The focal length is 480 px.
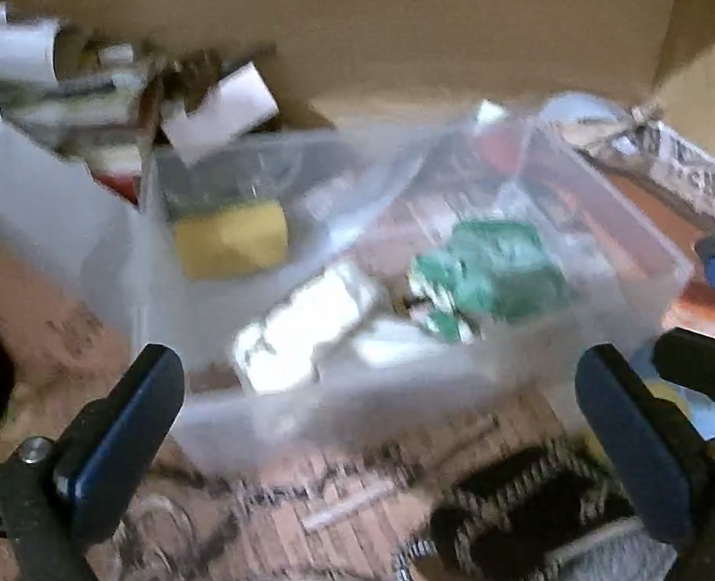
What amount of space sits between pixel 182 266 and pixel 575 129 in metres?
0.418

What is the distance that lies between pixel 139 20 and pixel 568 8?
1.215ft

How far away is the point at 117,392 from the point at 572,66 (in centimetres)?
47.2

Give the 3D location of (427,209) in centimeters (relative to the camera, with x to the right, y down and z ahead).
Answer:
(5.1, -5.9, 34.3)

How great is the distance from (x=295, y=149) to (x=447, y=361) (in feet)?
0.525

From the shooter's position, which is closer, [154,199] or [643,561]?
[643,561]

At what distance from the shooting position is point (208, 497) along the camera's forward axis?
19.4cm

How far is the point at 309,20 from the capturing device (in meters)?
0.314

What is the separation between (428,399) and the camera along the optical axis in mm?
198

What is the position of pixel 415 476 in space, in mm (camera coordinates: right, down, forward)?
(25, 87, 208)

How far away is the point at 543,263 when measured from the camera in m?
0.249

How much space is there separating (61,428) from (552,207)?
329 mm

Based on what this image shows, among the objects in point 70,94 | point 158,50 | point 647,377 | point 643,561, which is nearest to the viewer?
point 643,561

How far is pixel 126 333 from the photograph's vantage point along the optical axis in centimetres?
21.1

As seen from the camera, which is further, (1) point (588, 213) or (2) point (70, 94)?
(1) point (588, 213)

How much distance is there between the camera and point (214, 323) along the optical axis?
259 mm

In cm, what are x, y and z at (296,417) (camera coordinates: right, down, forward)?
(-2.3, 4.8, 17.2)

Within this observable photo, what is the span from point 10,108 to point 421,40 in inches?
12.17

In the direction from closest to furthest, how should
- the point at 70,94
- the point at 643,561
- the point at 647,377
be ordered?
the point at 643,561 → the point at 70,94 → the point at 647,377

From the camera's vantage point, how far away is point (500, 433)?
222 millimetres

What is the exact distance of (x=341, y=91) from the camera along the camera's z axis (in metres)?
0.366

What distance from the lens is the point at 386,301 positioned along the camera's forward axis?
0.723ft

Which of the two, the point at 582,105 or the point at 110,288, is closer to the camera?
the point at 110,288
